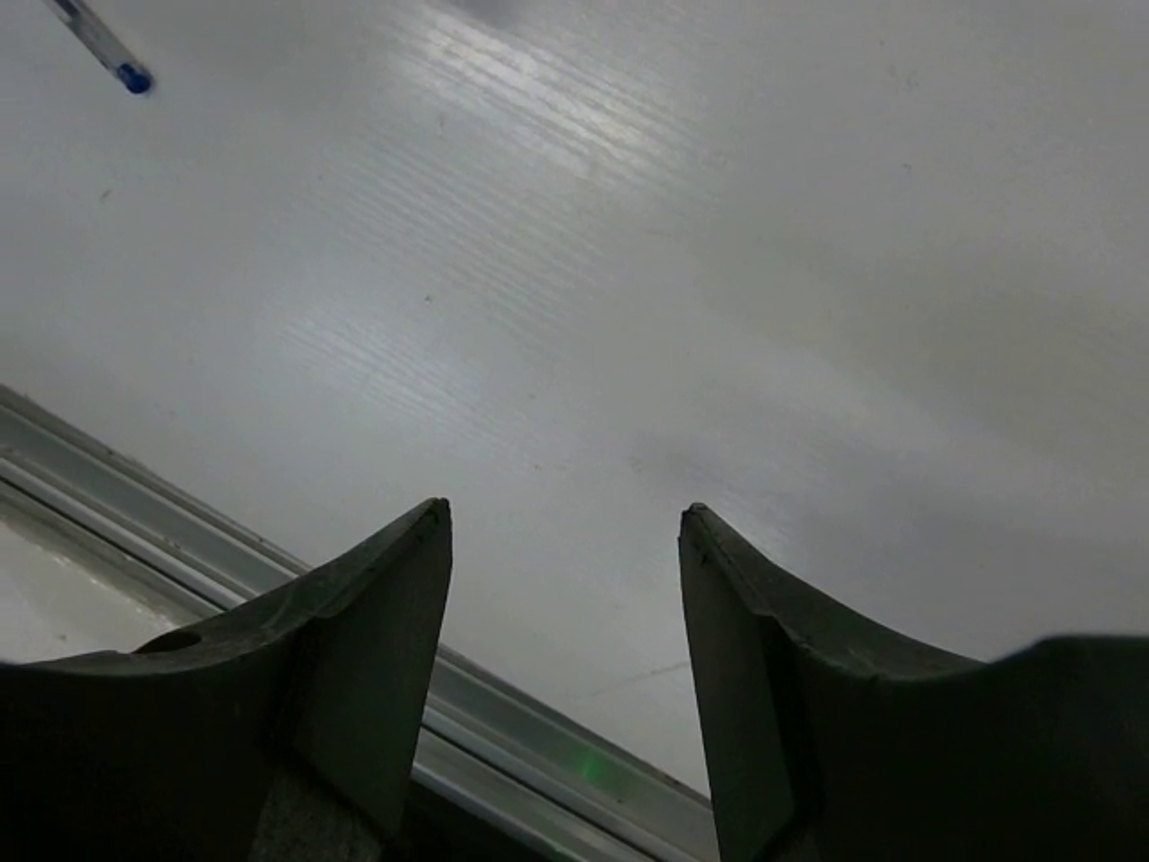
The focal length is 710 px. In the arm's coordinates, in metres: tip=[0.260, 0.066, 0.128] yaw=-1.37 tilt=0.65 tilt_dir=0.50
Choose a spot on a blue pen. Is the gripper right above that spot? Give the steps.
Blue pen: at (97, 35)
Where the gripper would land: (646, 400)
Error right in the picture ≈ -0.212 m
Error up in the picture ≈ 0.133 m
Picture right, in the arm's axes = (cos(yaw), sin(yaw)) = (cos(-1.37), sin(-1.37)) = (0.199, -0.980)
Picture up, in the arm's axes = (-sin(yaw), cos(yaw)) = (0.980, 0.199)
Move = error right × picture right + error up × picture up = -0.212 × (0.199, -0.980) + 0.133 × (0.980, 0.199) = (0.088, 0.234) m
Target = tip + move = (0.260, 0.066) + (0.088, 0.234) = (0.348, 0.300) m
Distance to move = √(0.088² + 0.234²) = 0.250 m
Lined up (within 0.02 m)? 0.250 ≥ 0.02, so no
